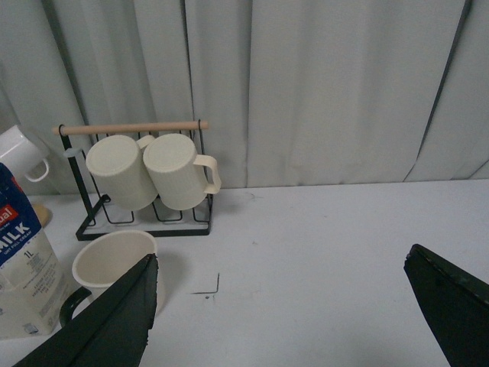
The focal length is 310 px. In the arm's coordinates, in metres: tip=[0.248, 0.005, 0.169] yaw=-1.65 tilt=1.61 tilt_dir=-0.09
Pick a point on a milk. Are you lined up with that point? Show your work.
Milk: at (34, 286)
Where the gripper would land if it went straight down: below the picture
Gap right in the picture ≈ -0.244 m
Gap up in the picture ≈ 0.163 m
Picture right, in the arm's axes = (cos(yaw), sin(yaw)) = (cos(-1.65), sin(-1.65)) = (-0.079, -0.997)
Picture up, in the arm's axes = (-sin(yaw), cos(yaw)) = (0.997, -0.079)
Move = gap right · picture right + gap up · picture up = -0.244 · (-0.079, -0.997) + 0.163 · (0.997, -0.079) = (0.182, 0.230) m
New position = tip + move = (0.248, 0.005) + (0.182, 0.230) = (0.430, 0.235) m
Distance to move = √(0.182² + 0.230²) = 0.293 m
Lined up (within 0.02 m)? 0.293 ≥ 0.02, so no
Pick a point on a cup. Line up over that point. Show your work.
Cup: at (173, 164)
Where the gripper would land if it went straight down: below the picture
Gap right in the picture ≈ -0.107 m
Gap up in the picture ≈ 0.302 m
Picture right, in the arm's axes = (cos(yaw), sin(yaw)) = (cos(-1.65), sin(-1.65)) = (-0.079, -0.997)
Picture up, in the arm's axes = (-sin(yaw), cos(yaw)) = (0.997, -0.079)
Move = gap right · picture right + gap up · picture up = -0.107 · (-0.079, -0.997) + 0.302 · (0.997, -0.079) = (0.310, 0.083) m
New position = tip + move = (0.248, 0.005) + (0.310, 0.083) = (0.558, 0.088) m
Distance to move = √(0.310² + 0.083²) = 0.321 m
Lined up before moving (within 0.02 m)? 0.321 ≥ 0.02, so no
